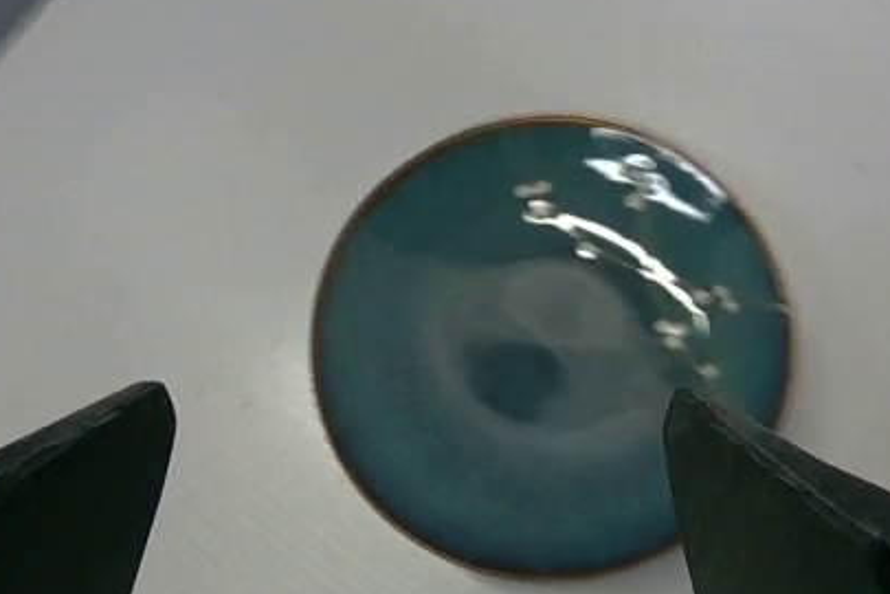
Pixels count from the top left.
Left/right offset of the dark teal plate at x=548, y=271 with respect to the end effector? right: 53 mm
How much approach distance remains between the fingertips and the dark teal plate at x=548, y=271? about 197 mm
